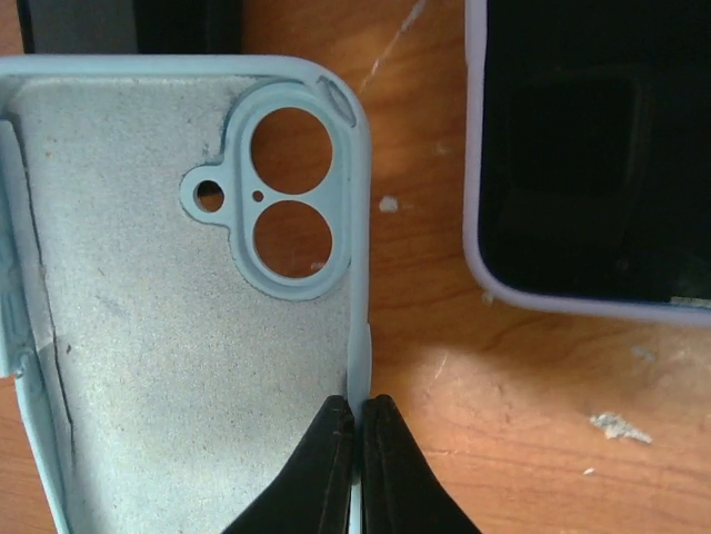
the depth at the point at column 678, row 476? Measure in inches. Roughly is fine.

4

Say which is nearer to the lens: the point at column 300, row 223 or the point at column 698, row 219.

point at column 698, row 219

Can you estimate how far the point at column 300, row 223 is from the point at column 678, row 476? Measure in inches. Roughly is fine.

4

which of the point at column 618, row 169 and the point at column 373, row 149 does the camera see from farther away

point at column 373, row 149

